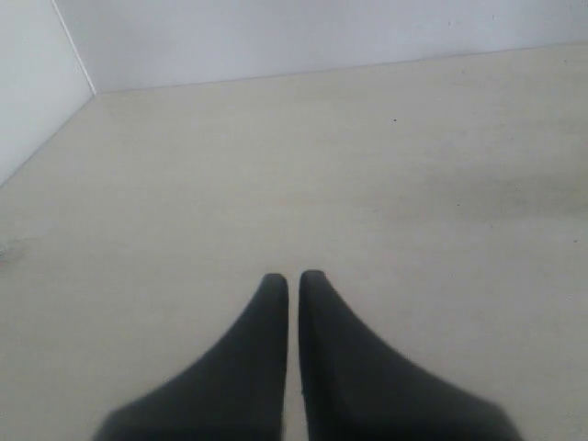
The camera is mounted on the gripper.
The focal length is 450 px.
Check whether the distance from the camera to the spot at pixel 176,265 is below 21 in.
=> Yes
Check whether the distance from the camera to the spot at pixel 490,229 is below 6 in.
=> No
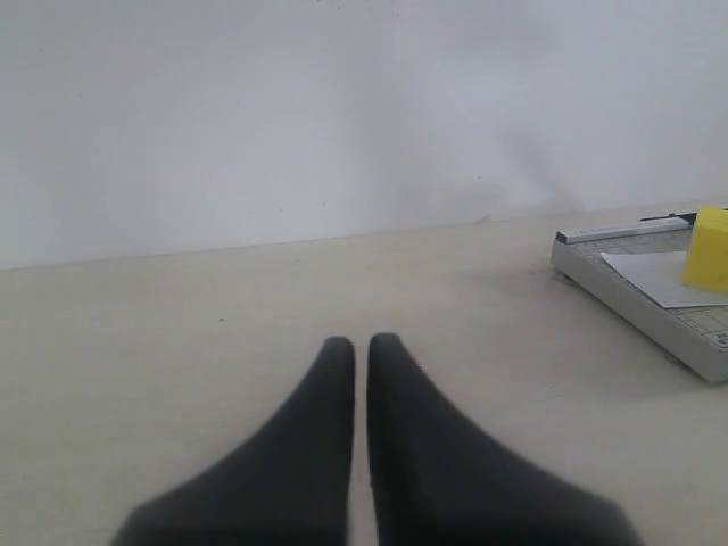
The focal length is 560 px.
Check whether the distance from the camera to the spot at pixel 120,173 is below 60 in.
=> Yes
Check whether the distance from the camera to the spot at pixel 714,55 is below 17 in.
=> No
